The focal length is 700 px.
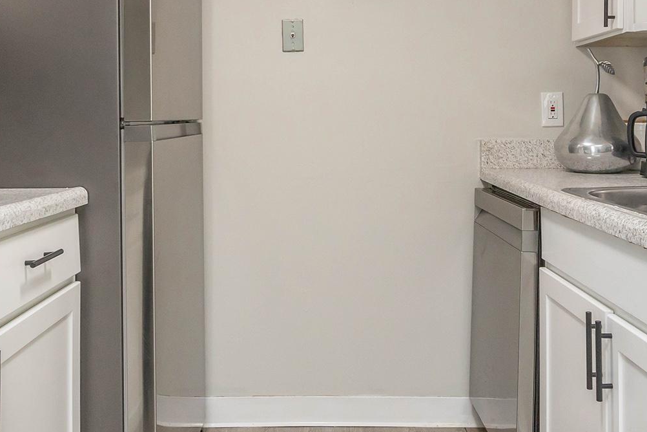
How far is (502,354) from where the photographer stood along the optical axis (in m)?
2.22

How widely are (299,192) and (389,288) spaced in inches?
19.3

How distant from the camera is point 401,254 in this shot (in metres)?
2.66

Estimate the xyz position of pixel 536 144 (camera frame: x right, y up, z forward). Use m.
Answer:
(0.79, 0.28, 2.61)

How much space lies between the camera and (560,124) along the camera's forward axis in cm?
261

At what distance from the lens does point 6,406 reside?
4.65 ft

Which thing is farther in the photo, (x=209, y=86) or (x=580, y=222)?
(x=209, y=86)

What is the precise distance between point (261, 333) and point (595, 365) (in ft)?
4.51

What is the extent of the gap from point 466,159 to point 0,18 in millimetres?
1649

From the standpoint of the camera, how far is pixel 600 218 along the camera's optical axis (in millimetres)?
1486

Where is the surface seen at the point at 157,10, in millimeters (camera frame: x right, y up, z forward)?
(-442, 550, 1810)

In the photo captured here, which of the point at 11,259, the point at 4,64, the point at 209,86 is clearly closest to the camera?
the point at 11,259

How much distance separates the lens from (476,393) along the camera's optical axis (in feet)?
8.59

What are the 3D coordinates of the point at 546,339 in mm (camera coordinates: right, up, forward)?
(594, -319, 1942)

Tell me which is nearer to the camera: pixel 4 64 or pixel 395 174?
pixel 4 64

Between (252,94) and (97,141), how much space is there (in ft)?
3.03

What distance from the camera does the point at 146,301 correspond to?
1.86m

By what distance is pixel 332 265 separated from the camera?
105 inches

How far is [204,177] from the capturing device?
257 centimetres

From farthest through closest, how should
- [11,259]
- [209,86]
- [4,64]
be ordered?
[209,86]
[4,64]
[11,259]

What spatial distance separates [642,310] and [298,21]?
162cm

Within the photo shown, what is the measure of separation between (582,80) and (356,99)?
850mm

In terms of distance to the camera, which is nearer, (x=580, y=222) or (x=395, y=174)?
(x=580, y=222)
